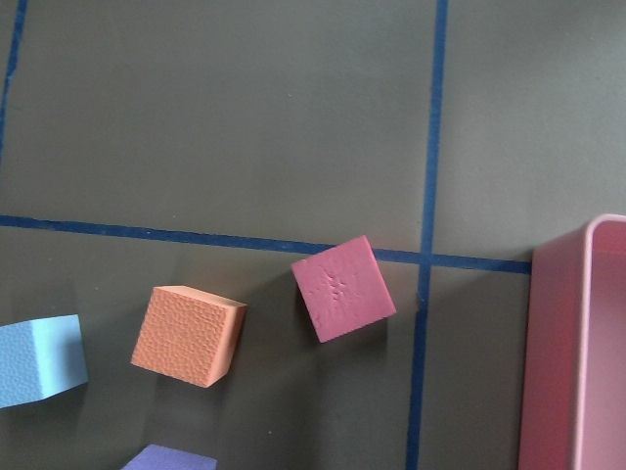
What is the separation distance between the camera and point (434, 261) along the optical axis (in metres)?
0.39

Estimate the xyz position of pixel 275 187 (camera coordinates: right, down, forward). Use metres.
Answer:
(-0.035, -0.041, 0.403)

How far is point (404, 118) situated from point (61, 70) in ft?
1.07

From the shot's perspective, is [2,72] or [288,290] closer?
[288,290]

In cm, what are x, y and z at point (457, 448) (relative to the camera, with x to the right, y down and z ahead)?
(11.7, 17.7, 37.1)

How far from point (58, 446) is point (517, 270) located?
1.396ft

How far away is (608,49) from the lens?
395 mm

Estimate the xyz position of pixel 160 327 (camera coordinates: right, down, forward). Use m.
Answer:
(-0.114, 0.070, 0.337)

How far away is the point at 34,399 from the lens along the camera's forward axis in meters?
0.34

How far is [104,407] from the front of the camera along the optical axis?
0.40m

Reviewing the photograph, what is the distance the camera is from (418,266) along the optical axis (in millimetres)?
388

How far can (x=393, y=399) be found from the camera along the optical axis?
378 mm

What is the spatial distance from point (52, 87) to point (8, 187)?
10.2 cm

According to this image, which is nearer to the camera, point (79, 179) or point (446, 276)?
point (446, 276)

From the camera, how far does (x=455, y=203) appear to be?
0.39 meters

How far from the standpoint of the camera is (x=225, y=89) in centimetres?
41.5

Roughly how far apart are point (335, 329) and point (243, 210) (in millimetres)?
140

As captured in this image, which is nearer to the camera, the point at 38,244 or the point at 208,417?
the point at 208,417

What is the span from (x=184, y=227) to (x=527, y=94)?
325 millimetres

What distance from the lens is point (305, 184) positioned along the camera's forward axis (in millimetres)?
401

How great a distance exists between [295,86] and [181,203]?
5.81 inches
